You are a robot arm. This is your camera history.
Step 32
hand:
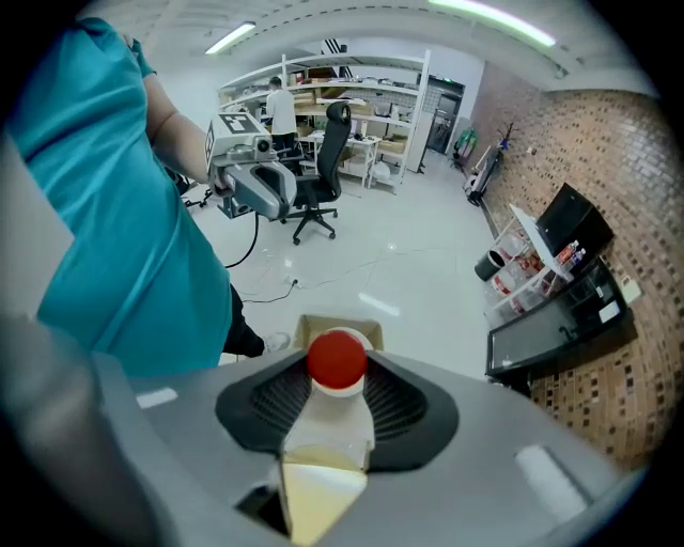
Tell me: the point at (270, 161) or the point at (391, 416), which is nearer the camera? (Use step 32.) the point at (391, 416)
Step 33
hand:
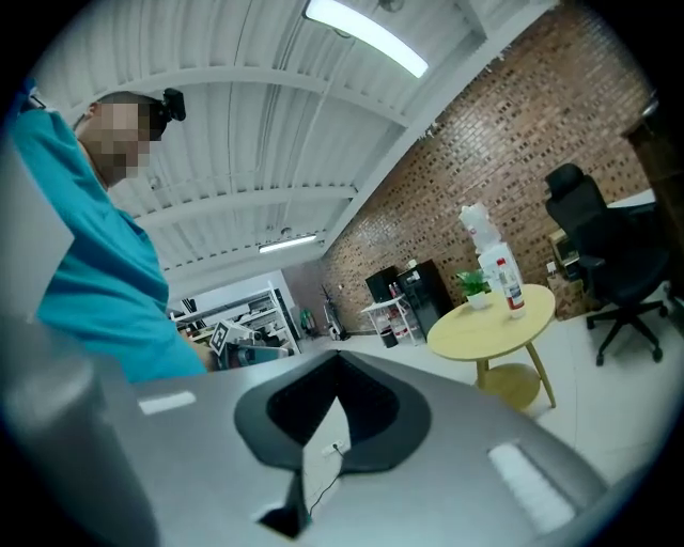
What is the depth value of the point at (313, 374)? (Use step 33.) roughly 79 mm
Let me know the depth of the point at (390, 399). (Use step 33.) roughly 58 mm
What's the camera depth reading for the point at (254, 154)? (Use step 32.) roughly 179 mm
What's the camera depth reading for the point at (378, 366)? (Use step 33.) roughly 79 mm
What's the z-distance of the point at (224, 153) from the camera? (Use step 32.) roughly 161 mm
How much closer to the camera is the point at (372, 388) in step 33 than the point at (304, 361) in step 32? 25 mm
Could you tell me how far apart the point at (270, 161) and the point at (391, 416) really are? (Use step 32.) roughly 303 mm
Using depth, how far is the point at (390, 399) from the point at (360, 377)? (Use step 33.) roughly 22 mm
